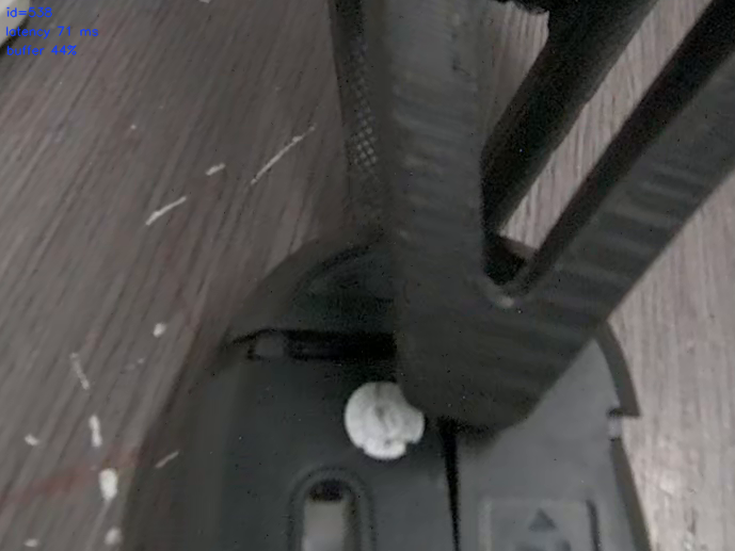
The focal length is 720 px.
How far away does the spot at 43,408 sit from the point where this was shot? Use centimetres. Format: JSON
{"result_cm": 12.0}
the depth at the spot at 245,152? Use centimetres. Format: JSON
{"result_cm": 15.3}
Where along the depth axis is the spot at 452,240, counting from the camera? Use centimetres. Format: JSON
{"result_cm": 7.2}
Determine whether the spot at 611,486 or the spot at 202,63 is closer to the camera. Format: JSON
{"result": "spot at 611,486"}
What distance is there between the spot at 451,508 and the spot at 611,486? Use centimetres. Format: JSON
{"result_cm": 1.9}
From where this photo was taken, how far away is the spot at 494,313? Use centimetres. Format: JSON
{"result_cm": 7.6}
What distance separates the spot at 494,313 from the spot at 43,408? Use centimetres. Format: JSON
{"result_cm": 8.1}
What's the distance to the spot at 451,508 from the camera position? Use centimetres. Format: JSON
{"result_cm": 8.3}
